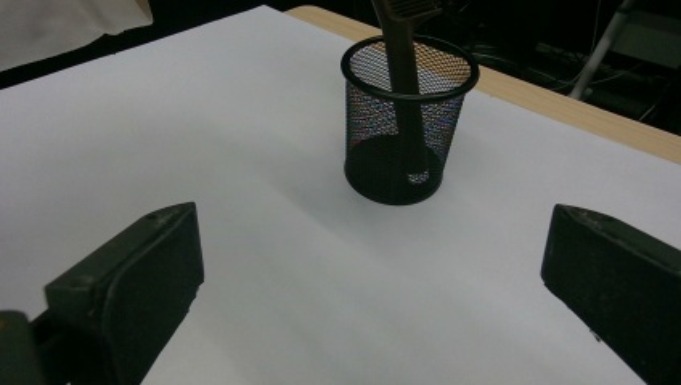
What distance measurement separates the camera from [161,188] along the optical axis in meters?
0.288

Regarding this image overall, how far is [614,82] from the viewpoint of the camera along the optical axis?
1.595 m

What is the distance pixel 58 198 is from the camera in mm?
280

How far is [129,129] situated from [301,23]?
0.300 metres

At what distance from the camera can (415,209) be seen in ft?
0.892

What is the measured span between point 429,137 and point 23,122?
0.399 m

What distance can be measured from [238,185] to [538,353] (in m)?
0.239

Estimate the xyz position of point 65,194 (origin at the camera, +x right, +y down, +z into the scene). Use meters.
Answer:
(-0.224, 0.002, 0.283)

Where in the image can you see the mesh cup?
[408, 121]

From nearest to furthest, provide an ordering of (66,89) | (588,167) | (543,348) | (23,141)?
1. (543,348)
2. (588,167)
3. (23,141)
4. (66,89)

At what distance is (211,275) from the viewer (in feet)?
0.763

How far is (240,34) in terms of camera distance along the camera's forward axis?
49.3 centimetres

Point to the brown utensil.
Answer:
(405, 87)

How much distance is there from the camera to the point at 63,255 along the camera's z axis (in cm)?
24.3

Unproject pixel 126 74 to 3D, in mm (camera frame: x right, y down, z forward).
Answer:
(-256, -141, 416)

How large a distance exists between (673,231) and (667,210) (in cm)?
2.2

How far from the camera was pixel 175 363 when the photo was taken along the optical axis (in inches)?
7.65

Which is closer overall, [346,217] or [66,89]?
[346,217]

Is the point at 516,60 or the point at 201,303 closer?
the point at 201,303
